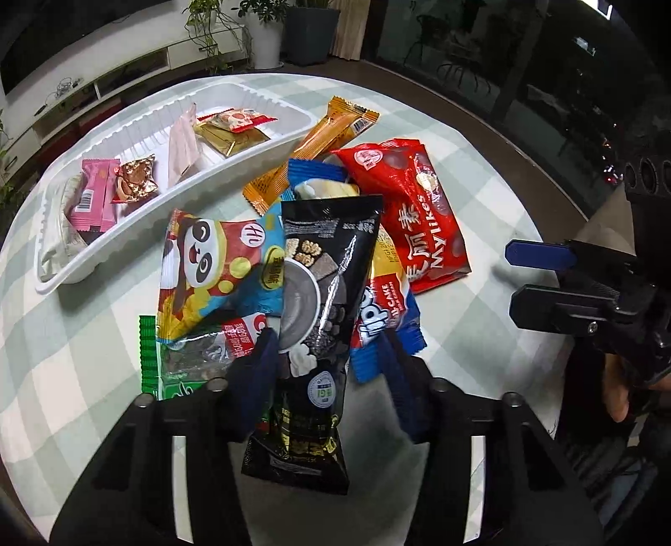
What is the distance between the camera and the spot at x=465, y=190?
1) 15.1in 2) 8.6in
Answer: 2
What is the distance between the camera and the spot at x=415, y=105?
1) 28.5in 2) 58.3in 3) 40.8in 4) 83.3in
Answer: 2
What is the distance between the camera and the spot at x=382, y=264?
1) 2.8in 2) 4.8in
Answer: 2
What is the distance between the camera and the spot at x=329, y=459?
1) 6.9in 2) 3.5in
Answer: 2
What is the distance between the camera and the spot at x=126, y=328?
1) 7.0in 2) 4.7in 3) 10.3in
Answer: 2
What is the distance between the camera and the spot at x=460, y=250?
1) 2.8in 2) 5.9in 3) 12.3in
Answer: 2
